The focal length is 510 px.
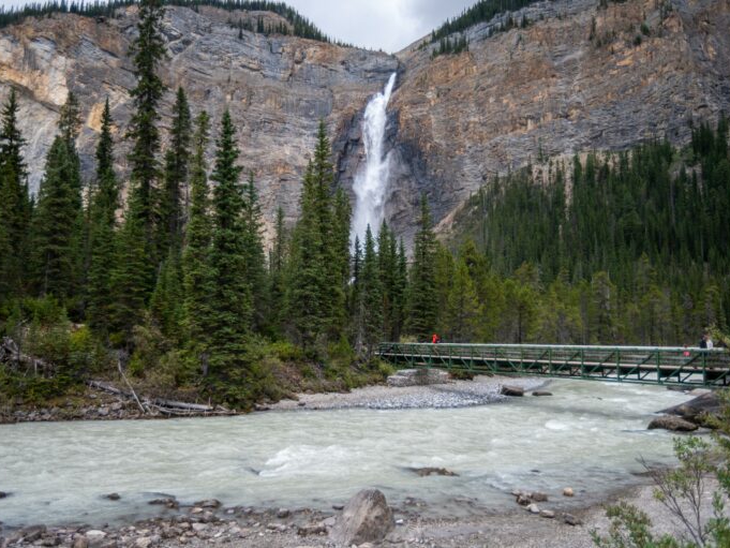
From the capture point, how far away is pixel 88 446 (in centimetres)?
1463

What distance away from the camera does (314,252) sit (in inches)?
1367

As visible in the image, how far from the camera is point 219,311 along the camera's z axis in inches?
918

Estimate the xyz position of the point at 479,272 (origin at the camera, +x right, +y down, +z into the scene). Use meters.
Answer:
(13.41, -0.12, 59.21)

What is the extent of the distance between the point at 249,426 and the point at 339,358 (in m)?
16.0

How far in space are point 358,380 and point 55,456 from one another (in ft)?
69.4

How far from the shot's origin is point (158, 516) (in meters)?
8.91

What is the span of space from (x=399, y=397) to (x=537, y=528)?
21077 mm

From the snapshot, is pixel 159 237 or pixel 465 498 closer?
pixel 465 498

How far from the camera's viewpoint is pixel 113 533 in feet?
26.3

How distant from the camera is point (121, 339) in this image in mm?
25726

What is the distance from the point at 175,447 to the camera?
14830 mm

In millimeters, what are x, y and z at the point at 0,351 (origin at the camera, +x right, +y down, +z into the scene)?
(-14917, 3160, 20781)

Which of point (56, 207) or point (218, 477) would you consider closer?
point (218, 477)

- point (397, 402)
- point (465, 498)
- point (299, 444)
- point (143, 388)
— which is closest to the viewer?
point (465, 498)

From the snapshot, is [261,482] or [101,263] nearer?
[261,482]

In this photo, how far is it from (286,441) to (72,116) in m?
53.2

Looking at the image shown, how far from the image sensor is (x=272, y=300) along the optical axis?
1662 inches

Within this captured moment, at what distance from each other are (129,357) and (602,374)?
942 inches

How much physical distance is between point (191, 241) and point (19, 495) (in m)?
16.0

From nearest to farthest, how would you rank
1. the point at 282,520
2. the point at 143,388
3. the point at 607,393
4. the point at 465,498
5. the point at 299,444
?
the point at 282,520, the point at 465,498, the point at 299,444, the point at 143,388, the point at 607,393

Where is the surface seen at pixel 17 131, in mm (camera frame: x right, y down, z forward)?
(-29394, -12062, 42968)

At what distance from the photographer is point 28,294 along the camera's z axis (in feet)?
99.2
